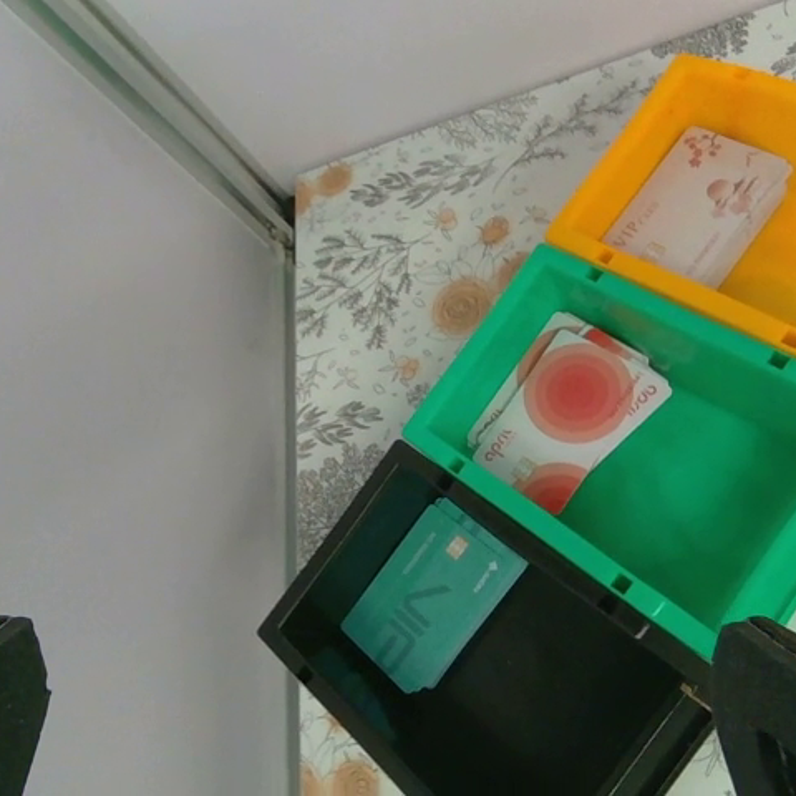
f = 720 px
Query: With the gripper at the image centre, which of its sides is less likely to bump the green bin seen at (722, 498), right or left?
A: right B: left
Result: B: left
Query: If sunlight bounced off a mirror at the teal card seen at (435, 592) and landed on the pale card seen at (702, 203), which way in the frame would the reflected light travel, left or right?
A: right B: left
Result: A: right
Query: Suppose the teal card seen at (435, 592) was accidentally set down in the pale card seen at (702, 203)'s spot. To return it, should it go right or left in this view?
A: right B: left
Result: B: left
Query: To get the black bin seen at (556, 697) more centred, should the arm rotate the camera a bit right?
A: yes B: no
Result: A: yes
